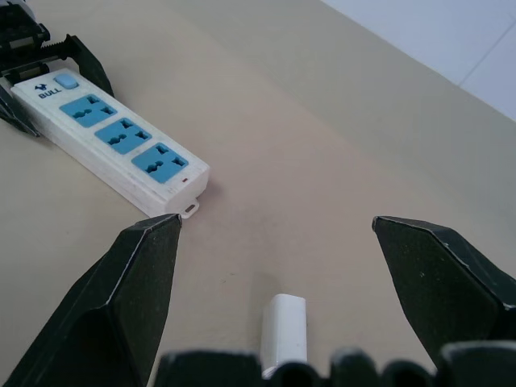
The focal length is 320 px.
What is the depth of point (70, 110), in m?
0.251
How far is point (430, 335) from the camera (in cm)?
7.4
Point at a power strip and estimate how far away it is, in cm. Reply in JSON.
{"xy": [131, 155], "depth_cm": 24.0}
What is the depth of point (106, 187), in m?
0.265
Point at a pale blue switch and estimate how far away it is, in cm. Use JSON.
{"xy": [67, 81], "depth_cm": 26.7}
